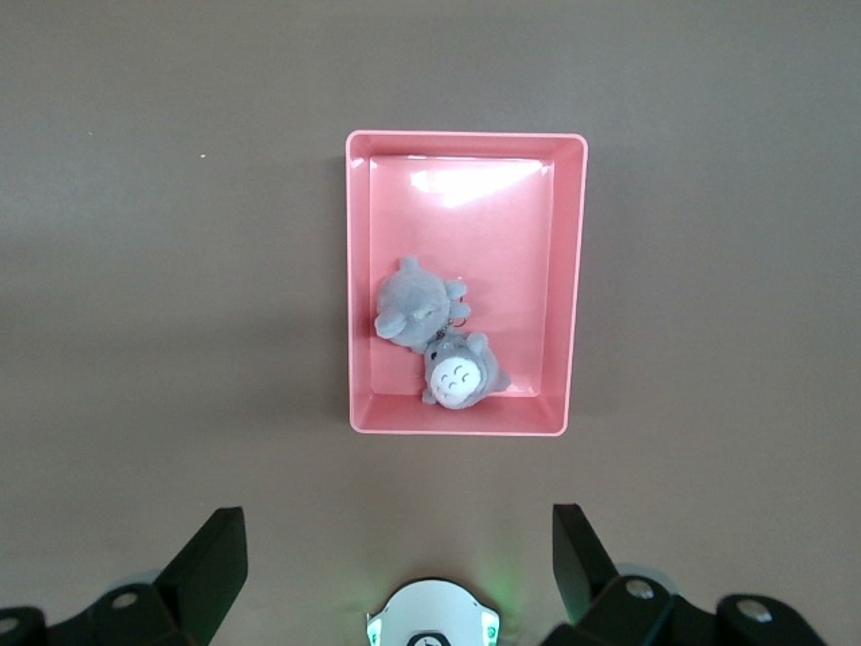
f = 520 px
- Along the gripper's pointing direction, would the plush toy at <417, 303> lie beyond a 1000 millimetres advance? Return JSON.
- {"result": false}
